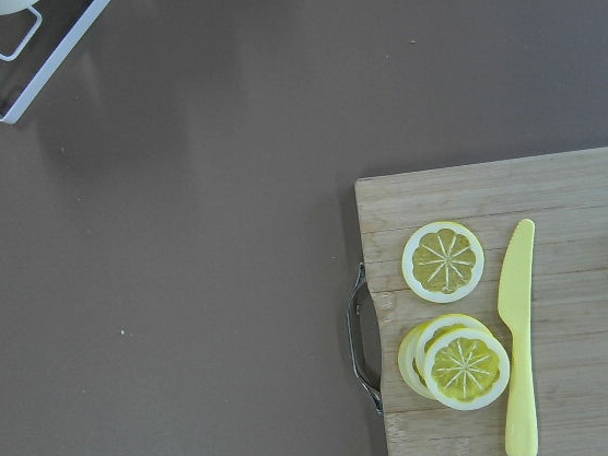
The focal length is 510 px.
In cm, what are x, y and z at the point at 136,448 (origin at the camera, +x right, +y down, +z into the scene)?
(-13.3, 17.5, 40.7)

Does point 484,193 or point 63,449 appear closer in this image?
point 484,193

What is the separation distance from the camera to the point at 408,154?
400 millimetres

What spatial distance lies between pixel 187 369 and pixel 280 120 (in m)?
0.211

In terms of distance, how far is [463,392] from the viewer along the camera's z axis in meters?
0.340

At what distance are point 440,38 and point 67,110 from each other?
30.7cm

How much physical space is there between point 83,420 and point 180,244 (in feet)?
0.526

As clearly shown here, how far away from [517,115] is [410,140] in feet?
0.281

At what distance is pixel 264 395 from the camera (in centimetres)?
40.4

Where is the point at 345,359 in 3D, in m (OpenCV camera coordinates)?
(0.032, 0.103, 0.401)

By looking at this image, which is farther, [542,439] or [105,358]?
[105,358]

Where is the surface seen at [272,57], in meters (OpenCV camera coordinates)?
(-0.025, -0.137, 0.409)

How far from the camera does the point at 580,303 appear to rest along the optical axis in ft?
1.229

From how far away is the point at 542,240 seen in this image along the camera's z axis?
1.228 ft

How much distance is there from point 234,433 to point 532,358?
235mm

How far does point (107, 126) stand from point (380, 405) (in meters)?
0.311

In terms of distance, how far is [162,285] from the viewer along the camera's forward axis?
409mm

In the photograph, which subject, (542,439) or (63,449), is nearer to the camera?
(542,439)

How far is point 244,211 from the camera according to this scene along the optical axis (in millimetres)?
407

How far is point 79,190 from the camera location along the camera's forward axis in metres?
0.415

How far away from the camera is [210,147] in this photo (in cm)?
41.0
